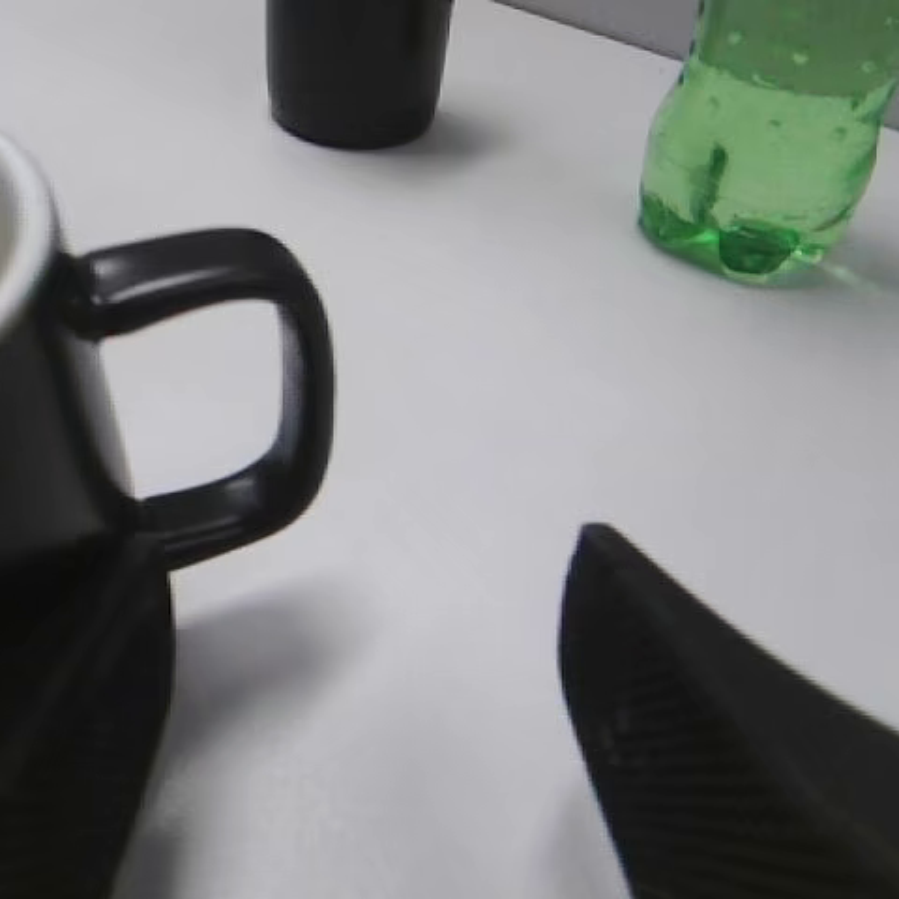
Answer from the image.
The TCP, moving up or down in the tool frame to center on the green bottle, needs to go 4.0 cm up.
The approach-axis offset between the TCP and the green bottle is 14.1 cm.
The TCP must translate sideways to align with the green bottle, by 10.3 cm to the right.
